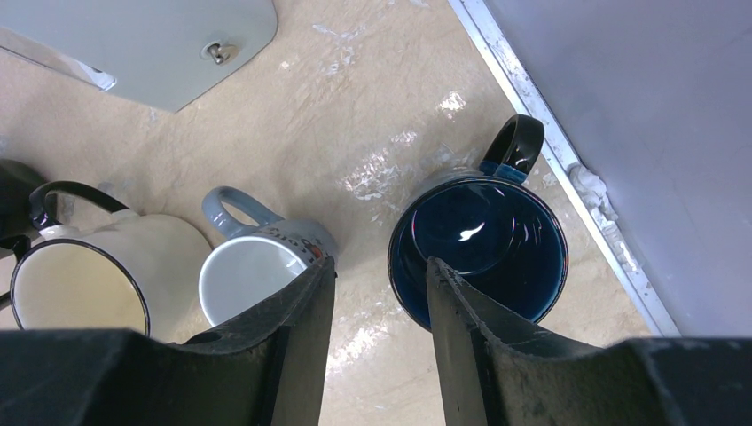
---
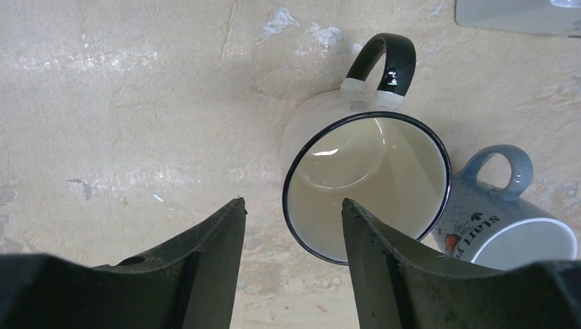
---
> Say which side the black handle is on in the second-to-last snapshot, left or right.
left
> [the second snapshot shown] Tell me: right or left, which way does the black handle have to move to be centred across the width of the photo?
left
